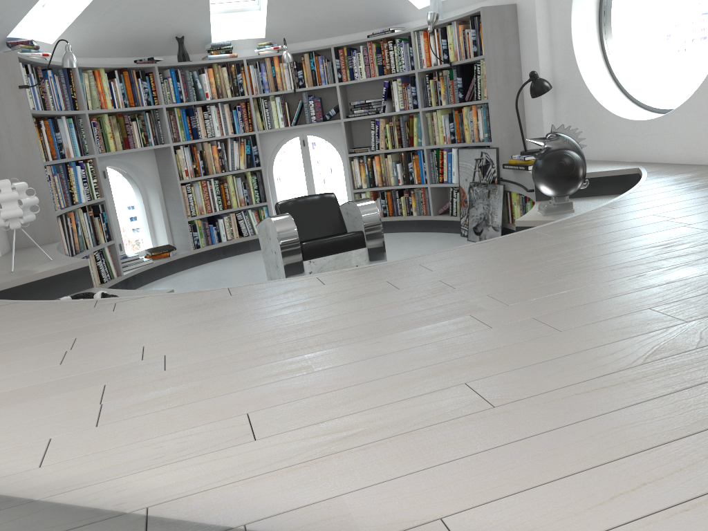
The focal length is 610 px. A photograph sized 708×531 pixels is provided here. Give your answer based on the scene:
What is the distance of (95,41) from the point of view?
5.63 metres

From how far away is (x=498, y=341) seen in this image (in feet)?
5.15

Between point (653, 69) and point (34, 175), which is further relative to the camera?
point (653, 69)

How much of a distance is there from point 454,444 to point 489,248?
1.51 metres

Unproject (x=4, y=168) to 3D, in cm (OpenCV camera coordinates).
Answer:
(-250, -56, 438)

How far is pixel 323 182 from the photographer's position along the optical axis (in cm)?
3225

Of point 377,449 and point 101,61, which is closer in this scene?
point 377,449

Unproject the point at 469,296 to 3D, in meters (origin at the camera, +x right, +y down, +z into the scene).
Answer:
(0.37, 0.16, 1.96)

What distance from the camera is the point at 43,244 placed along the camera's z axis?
14.8ft

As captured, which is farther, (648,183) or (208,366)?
(648,183)

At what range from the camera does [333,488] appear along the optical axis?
1.04 m

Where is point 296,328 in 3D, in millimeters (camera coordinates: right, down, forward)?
(-176, 249, 1889)

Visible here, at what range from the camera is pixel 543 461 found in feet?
3.40

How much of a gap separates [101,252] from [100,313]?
129 inches

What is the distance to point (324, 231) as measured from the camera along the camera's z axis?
4973 millimetres

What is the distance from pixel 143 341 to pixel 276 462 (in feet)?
3.20

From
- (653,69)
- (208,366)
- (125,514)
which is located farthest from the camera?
(653,69)

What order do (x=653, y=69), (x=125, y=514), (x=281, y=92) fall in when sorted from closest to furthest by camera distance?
(x=125, y=514) → (x=281, y=92) → (x=653, y=69)

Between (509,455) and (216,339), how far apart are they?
107cm

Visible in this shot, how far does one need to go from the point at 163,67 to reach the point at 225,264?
2.06 metres

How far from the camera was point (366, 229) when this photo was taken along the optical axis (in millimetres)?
4649

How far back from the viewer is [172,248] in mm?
6184

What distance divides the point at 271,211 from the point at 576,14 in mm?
3811
